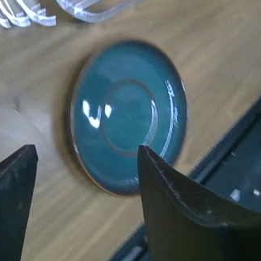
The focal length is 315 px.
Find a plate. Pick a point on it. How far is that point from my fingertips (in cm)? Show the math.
Where the fingertips would meet: pixel (86, 152), depth ≈ 14.9 cm
Plate: pixel (128, 126), depth ≈ 28.6 cm
Ahead = object depth − fingertip depth = 28.6 − 14.9 = 13.7 cm
Right of the fingertips ≈ 3.2 cm
Down from the fingertips ≈ -0.6 cm
Distance = √(ahead² + right² + down²) = √(13.7² + 3.2² + (-0.6)²) = 14.1 cm
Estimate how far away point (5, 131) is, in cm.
22.2
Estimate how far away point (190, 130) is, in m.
0.346
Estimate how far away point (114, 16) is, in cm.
27.9
